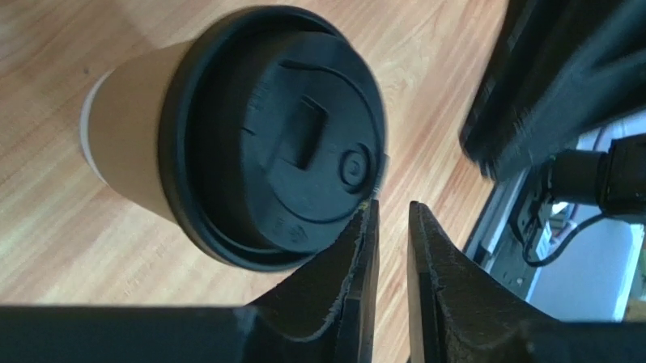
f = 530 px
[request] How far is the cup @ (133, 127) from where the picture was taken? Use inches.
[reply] Depth: 7.0 in.
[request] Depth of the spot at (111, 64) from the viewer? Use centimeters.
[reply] Close to 22.8 cm.
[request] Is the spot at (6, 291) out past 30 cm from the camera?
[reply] no
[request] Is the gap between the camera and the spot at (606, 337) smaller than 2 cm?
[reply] no
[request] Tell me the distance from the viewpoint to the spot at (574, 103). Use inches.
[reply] Its depth is about 5.4 in.
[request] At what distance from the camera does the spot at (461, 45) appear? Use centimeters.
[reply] Roughly 42.9 cm.
